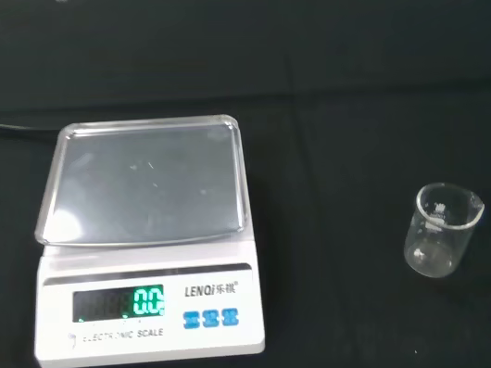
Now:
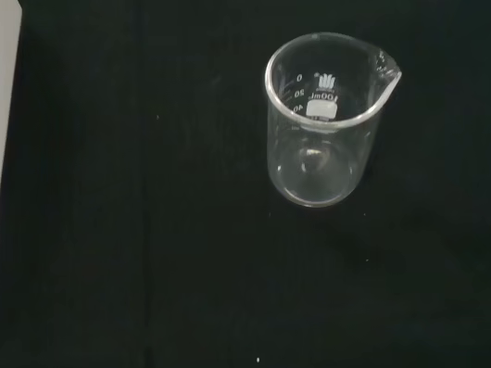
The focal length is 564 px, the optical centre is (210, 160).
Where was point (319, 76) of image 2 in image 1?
[436, 204]
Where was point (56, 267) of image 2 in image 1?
[292, 302]
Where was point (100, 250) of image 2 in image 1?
[314, 294]
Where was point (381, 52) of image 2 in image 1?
[472, 194]
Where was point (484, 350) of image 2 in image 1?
out of view
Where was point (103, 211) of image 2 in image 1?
[311, 274]
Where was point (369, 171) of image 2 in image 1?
[461, 260]
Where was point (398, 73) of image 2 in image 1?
[482, 205]
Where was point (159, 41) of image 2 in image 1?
[324, 180]
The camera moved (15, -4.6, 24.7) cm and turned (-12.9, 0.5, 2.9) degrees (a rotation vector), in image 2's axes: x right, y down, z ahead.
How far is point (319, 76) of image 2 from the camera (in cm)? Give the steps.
In image 1: (436, 204)
Lens distortion: small
With the camera's turn undone = (436, 204) rotated by (12.9, -0.5, -2.9) degrees = (431, 65)
Parallax in x = 431 - 319 = 112 px
Pixels from centre = 431 - 210 = 221 px
Depth = (focal length × move right - pixels from centre × move ahead) / parallax = (564 × 15 - 221 × 24.7) / 112 = (8460 - 5458.7) / 112 = 3001.3 / 112 = 26.8 cm
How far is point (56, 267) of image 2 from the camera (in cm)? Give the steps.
In image 1: (292, 302)
Lens distortion: small
With the camera's turn undone = (292, 302) rotated by (12.9, -0.5, -2.9) degrees = (288, 168)
Parallax in x = 288 - 56 = 232 px
Pixels from centre = 288 - 210 = 78 px
Depth = (focal length × move right - pixels from centre × move ahead) / parallax = (564 × 15 - 78 × 24.7) / 232 = (8460 - 1926.6) / 232 = 6533.4 / 232 = 28.2 cm
